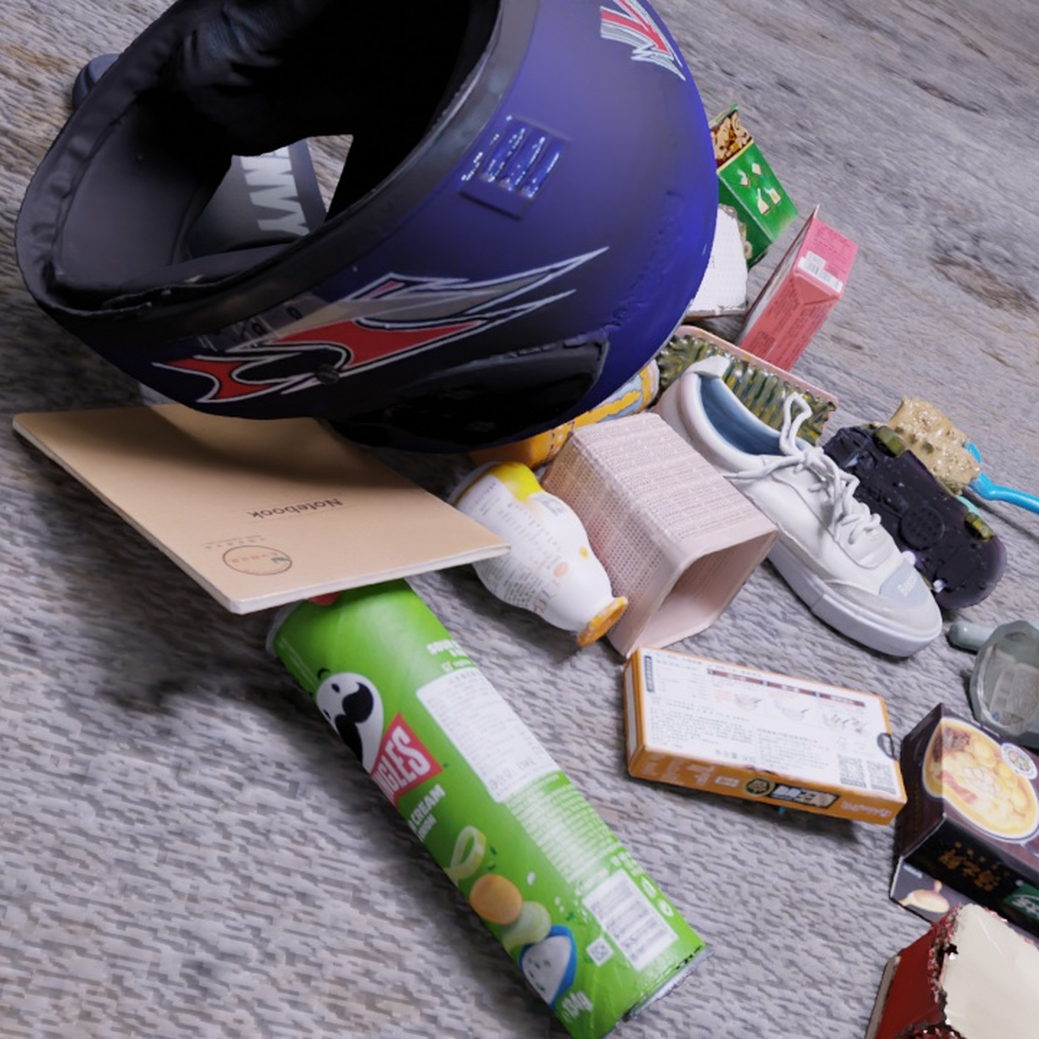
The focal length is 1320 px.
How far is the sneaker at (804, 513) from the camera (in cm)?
86.6
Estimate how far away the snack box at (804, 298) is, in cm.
101.1
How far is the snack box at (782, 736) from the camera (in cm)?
72.0
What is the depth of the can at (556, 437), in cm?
83.0
